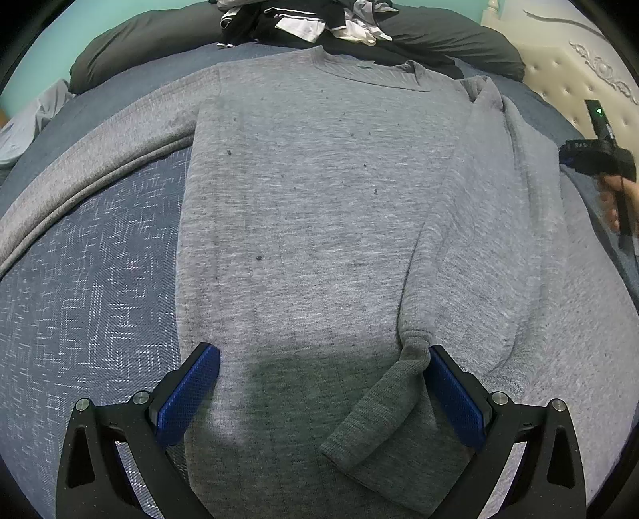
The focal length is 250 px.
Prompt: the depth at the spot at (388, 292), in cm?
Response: ~12.6 cm

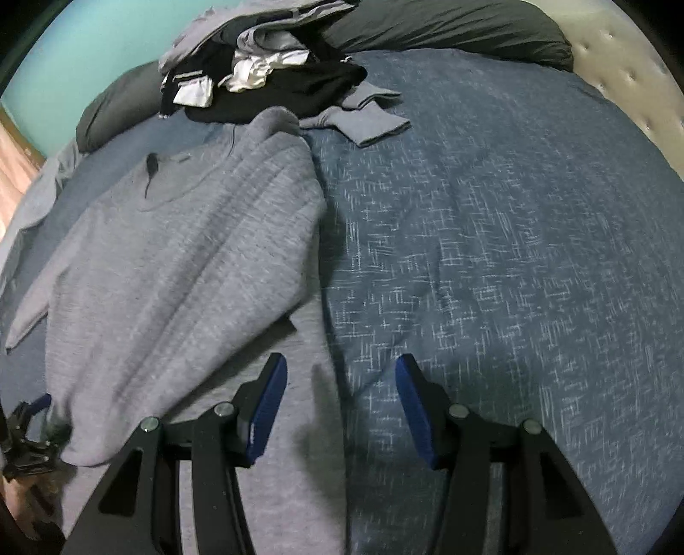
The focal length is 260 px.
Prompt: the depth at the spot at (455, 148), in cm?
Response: ~23.3 cm

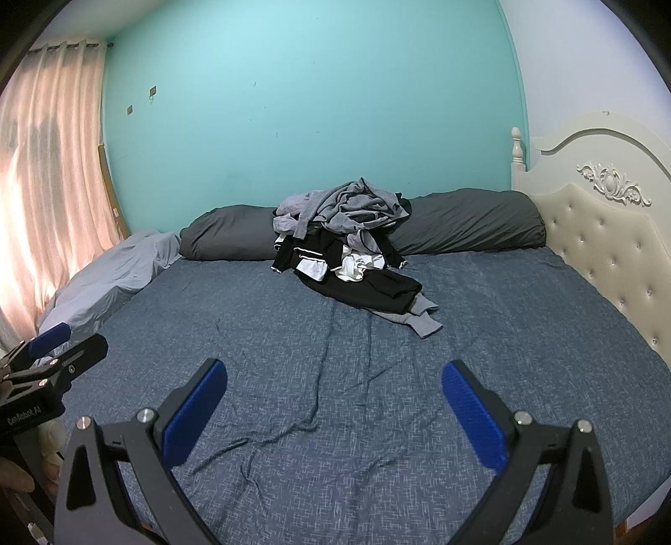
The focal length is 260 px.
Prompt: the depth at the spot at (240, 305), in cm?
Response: ~84.3 cm

